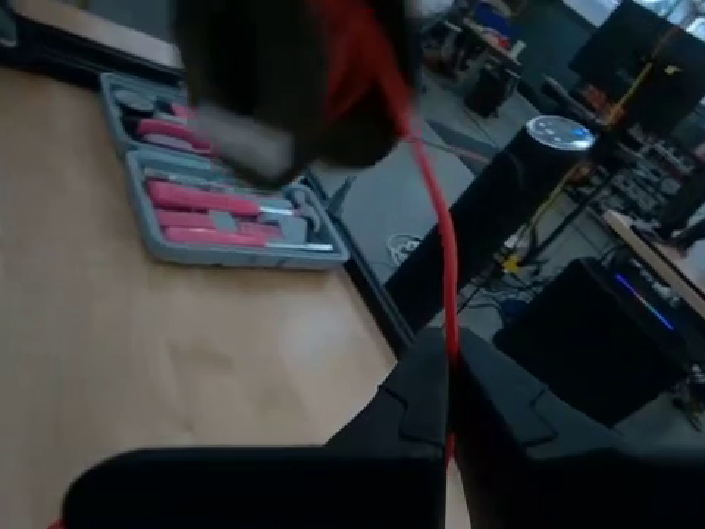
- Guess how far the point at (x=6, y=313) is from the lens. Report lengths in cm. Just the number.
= 30.8
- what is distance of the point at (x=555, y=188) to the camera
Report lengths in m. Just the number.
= 0.894
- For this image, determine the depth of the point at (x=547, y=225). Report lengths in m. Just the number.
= 2.771
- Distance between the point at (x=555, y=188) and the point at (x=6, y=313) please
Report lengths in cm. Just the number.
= 86.0
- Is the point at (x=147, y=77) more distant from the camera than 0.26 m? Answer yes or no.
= Yes.
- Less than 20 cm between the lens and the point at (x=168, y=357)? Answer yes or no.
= No.
